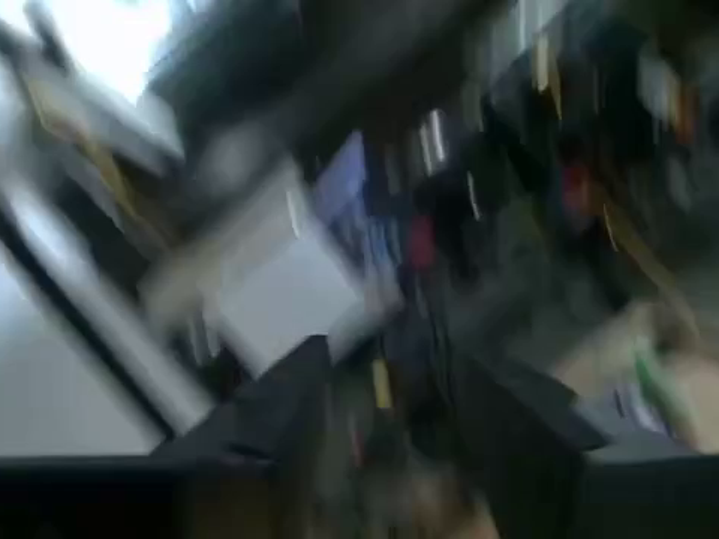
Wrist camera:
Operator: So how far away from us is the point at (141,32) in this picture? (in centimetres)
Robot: 192.0 cm
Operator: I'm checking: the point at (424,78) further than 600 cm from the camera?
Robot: no
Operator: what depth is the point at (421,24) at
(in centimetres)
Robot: 250.7 cm
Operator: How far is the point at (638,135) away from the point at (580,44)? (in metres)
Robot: 0.566 m
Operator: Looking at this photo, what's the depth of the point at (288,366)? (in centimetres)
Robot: 8.7 cm
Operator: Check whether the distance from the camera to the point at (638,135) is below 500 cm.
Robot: yes
